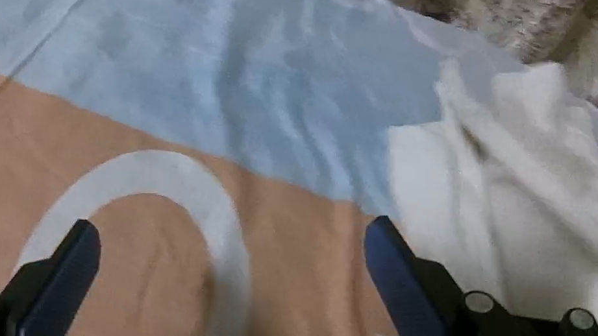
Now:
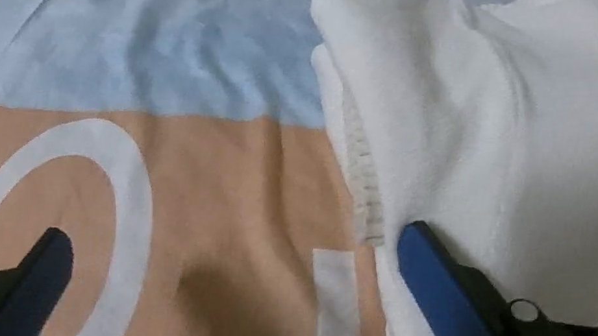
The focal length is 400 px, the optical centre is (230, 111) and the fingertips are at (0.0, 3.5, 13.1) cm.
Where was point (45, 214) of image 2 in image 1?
[132, 261]
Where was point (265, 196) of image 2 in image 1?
[348, 286]
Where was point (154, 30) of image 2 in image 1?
[243, 60]
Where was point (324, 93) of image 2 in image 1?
[396, 188]
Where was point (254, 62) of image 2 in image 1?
[340, 134]
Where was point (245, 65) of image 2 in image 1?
[333, 135]
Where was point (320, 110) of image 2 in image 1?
[391, 206]
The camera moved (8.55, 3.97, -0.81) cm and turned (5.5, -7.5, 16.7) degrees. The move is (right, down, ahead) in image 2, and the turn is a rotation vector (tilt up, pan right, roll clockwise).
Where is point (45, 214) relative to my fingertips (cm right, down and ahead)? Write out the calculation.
Match in image 1: (132, 261)
Lens distortion: too large to triangulate
Depth: about 16.3 cm
Right of the camera: about -8.4 cm
Down from the camera: about 4.7 cm
Offset = (right, down, depth) - fingertips = (-8.4, 4.7, 16.3) - (0.0, 3.5, 13.1) = (-8.4, 1.2, 3.2) cm
If I closed now, would that point be between the fingertips? no
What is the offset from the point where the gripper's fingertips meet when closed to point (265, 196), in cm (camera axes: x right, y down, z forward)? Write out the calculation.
Match in image 1: (348, 286)
Lens distortion: too large to triangulate
Depth: about 16.3 cm
Right of the camera = (x - centre x) * depth / focal length = (265 - 230) * 16.3 / 400 = 1.4 cm
Down from the camera = (y - centre y) * depth / focal length = (196 - 111) * 16.3 / 400 = 3.5 cm
Offset = (right, down, depth) - fingertips = (1.4, 3.5, 16.3) - (0.0, 3.5, 13.1) = (1.4, 0.0, 3.2) cm
If I closed now, would that point be between the fingertips? no
